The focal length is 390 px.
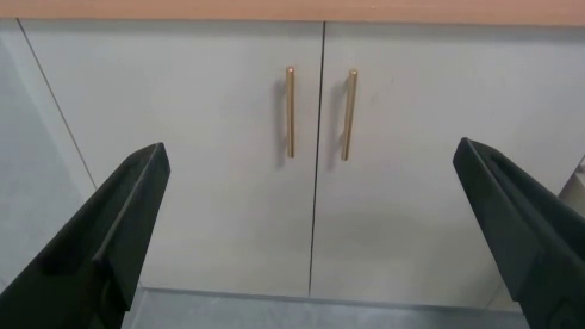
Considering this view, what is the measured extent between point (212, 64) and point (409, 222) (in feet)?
1.473

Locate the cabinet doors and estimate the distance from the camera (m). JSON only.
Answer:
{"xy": [203, 167], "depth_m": 0.650}

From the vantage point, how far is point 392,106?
1.807 feet

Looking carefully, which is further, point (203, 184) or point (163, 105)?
point (203, 184)

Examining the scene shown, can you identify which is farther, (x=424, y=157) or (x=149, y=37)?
(x=424, y=157)

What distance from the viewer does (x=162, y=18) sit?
476 millimetres

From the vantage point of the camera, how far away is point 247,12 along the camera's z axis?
46.7 centimetres

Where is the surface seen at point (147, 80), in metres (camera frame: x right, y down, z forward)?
(-0.209, -0.120, 0.546)

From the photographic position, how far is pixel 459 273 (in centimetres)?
81.2

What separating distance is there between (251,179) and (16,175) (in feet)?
1.184

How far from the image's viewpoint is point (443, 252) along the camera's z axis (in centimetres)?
76.7

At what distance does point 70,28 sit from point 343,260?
2.081 ft

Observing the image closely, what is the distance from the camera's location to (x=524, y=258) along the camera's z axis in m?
0.090

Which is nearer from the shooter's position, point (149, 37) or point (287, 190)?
point (149, 37)

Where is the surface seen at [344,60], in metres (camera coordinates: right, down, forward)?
(0.068, -0.137, 0.509)

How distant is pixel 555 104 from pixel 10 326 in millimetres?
634

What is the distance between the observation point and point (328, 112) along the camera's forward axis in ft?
1.853

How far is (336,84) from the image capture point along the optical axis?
1.749ft
